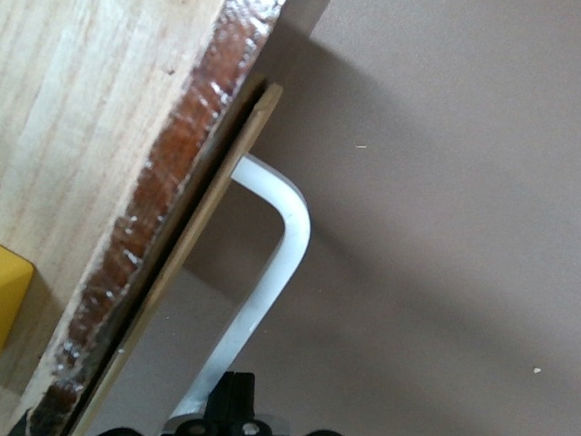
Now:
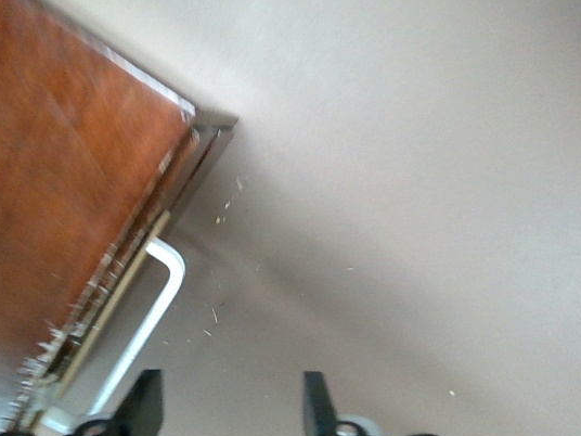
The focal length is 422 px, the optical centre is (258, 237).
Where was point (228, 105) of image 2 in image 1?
out of view
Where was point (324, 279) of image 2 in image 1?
[317, 170]
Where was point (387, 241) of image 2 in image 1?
[425, 101]
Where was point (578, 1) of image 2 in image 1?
out of view
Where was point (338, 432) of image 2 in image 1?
on the gripper
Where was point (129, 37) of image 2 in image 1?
out of view
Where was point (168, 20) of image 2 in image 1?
out of view
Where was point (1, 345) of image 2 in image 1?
out of view
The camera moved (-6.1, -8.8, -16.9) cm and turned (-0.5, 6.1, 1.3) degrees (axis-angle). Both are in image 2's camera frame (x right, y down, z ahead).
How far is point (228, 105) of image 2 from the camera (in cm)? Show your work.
In image 1: out of view, so can't triangulate
Estimated depth ≈ 39.7 cm
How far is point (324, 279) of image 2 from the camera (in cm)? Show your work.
In image 1: (317, 170)
Lens distortion: small
Without the rotation = (317, 170) rotated by (0.5, -6.1, -1.3) degrees = (270, 166)
Shift in y = 166 - 279 = -113 px
Pixels from centre = 166 - 237 = -71 px
Depth = (focal length · move down - pixels from centre · move ahead) / shift = (422 · (-8.8) - (-71) · (-16.9)) / (-113) = (-3713.6 - 1199.9) / (-113) = -4913.5 / (-113) = 43.5 cm
